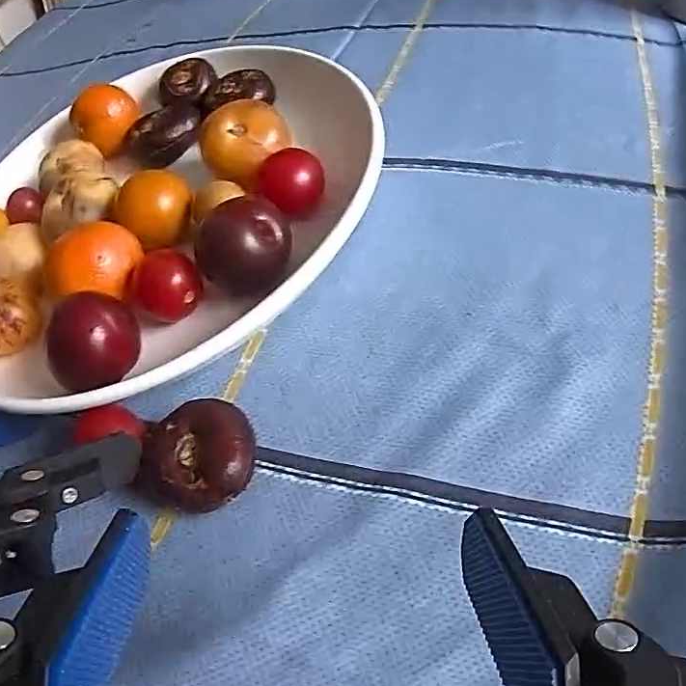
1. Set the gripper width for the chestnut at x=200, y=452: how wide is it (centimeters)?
~4.2 cm.
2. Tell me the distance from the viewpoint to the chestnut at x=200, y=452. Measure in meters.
~0.202 m.
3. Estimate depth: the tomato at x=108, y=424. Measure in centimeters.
~21.2 cm.
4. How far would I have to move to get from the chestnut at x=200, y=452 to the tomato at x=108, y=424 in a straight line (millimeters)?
~39 mm.
